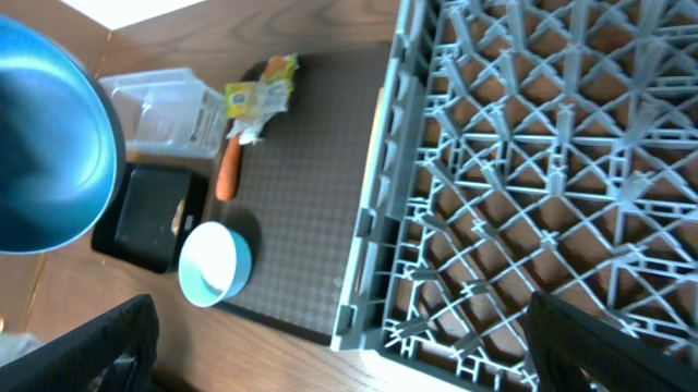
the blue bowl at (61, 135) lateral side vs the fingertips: left
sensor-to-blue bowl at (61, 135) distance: 32.0 centimetres
